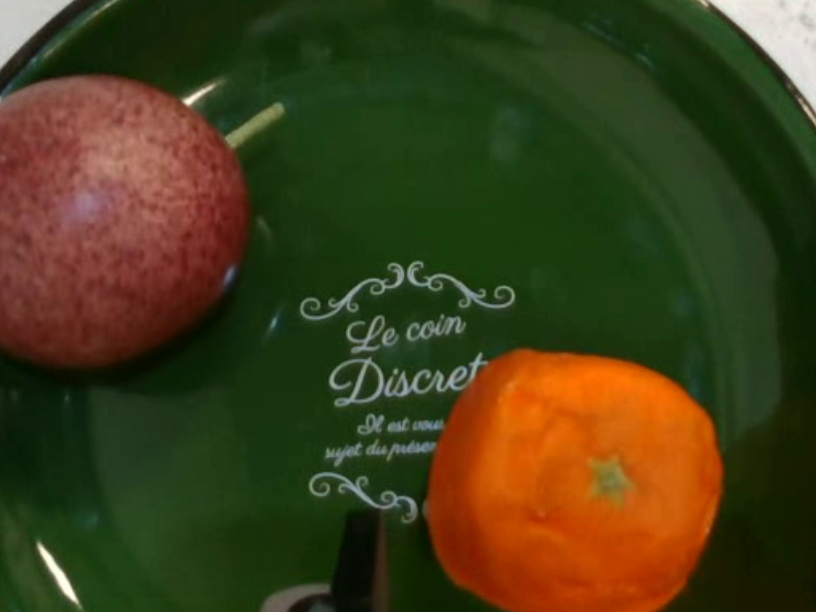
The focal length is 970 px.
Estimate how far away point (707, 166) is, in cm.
24.1
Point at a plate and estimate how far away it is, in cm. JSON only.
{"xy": [626, 190], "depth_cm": 24.9}
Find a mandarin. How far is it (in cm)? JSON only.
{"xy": [578, 487], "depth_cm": 19.3}
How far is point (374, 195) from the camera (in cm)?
25.1
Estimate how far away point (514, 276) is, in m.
0.248
